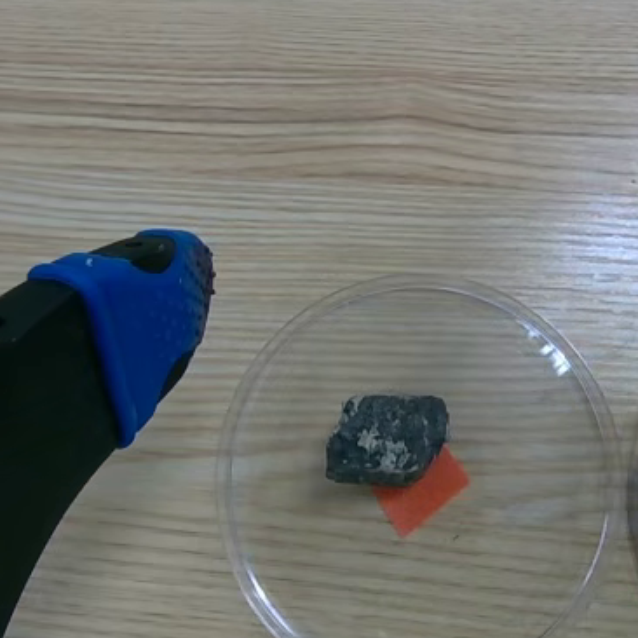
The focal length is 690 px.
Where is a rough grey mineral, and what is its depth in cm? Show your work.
Pixel: (387, 441)
Endpoints: (328, 441), (445, 441)
Size in the image = 445 − 328 = 117 px
True size ≈ 2.7 cm
Distance = focal length × true size ÷ size in the image = 690 × 2.7 ÷ 117 = 15.9 cm
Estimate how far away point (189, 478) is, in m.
0.17
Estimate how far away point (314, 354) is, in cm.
17.4
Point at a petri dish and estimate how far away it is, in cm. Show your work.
Pixel: (487, 584)
Endpoints: (218, 469), (616, 469)
Size in the image = 616 − 218 = 398 px
True size ≈ 9.5 cm
Distance = focal length × true size ÷ size in the image = 690 × 9.5 ÷ 398 = 16.5 cm
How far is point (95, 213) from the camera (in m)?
0.19
